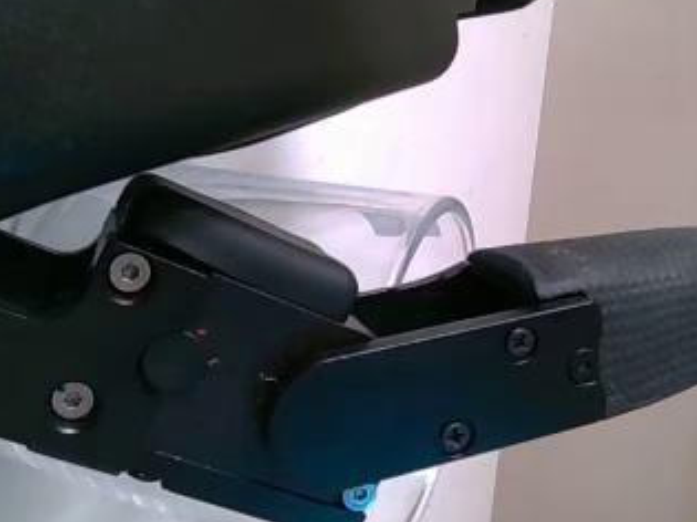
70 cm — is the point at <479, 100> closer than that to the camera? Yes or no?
yes

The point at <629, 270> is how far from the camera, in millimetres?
109

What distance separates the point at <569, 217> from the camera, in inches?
28.7

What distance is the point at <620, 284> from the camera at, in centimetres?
10.7

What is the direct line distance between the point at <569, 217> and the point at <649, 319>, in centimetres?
63.8

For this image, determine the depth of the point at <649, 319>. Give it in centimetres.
10.9

